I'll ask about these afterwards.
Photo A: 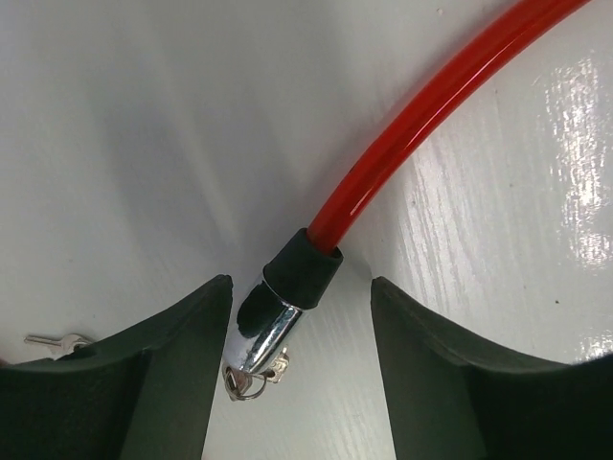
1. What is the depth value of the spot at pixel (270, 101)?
13.1 centimetres from the camera.
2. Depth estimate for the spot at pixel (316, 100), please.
About 12.9 centimetres.
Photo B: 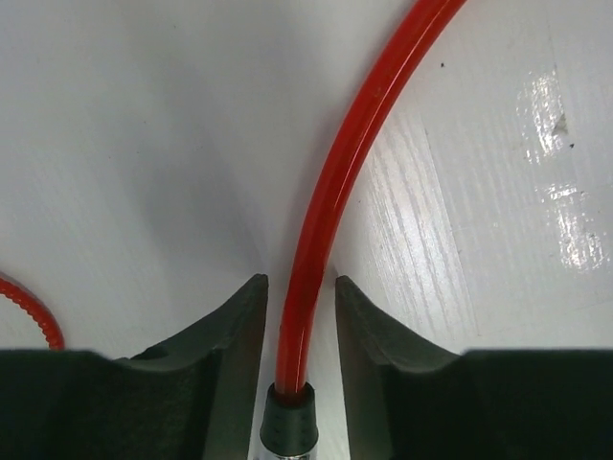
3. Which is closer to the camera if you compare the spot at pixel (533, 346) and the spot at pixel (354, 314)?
Going with the spot at pixel (354, 314).
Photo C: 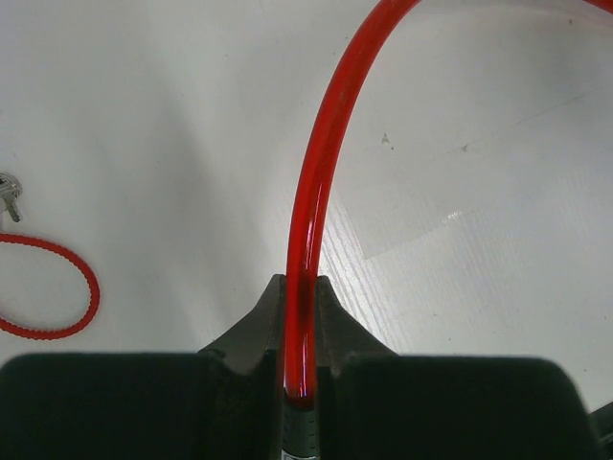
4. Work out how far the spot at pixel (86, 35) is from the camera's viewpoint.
Somewhere near 23.7 centimetres.
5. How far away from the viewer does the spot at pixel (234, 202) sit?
25.4 centimetres from the camera.
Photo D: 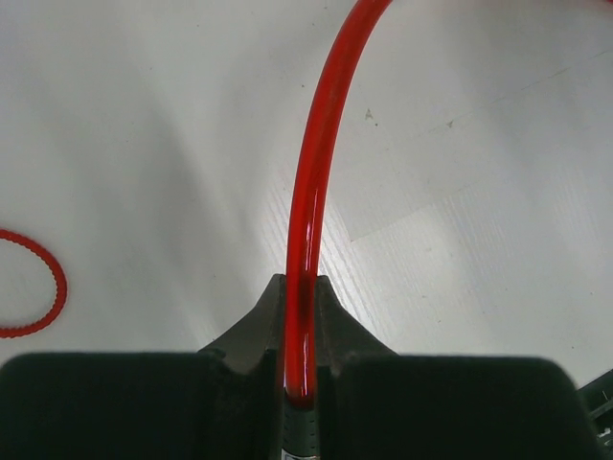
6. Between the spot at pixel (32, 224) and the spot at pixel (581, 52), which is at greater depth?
The spot at pixel (581, 52) is further.
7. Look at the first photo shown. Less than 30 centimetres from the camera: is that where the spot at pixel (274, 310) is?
yes
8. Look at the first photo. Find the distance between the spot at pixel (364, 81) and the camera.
Roughly 12.6 centimetres.
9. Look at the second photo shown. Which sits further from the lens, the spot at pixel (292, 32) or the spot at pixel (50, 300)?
The spot at pixel (50, 300) is further.
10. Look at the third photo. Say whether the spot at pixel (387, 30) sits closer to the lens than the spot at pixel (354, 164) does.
yes
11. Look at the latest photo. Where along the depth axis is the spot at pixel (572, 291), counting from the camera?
The spot at pixel (572, 291) sits about 29.1 centimetres away.
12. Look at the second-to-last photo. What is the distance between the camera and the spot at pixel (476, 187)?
Roughly 27.5 centimetres from the viewpoint.
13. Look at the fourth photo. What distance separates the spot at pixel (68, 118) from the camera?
I'd say 22.0 centimetres.
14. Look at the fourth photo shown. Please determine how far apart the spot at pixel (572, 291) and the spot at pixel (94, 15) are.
Estimated: 38.5 centimetres.
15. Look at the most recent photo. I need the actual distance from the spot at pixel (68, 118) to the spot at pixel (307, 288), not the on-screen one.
~18.9 centimetres
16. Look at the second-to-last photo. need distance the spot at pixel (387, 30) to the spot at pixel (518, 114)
The distance is about 17.6 centimetres.
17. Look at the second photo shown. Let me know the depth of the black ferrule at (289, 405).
It's roughly 14.9 centimetres from the lens.
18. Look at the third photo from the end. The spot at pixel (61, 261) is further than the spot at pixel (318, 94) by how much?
2.3 centimetres.
